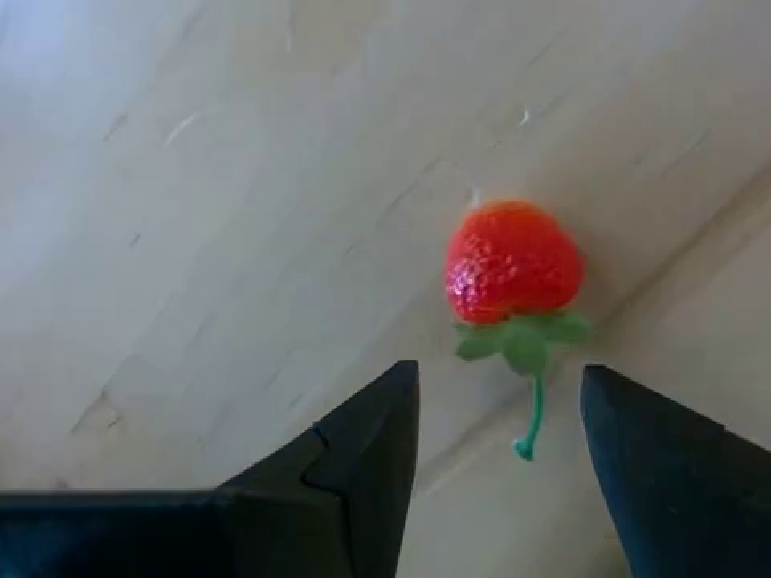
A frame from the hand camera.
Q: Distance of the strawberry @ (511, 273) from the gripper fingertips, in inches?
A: 1.0
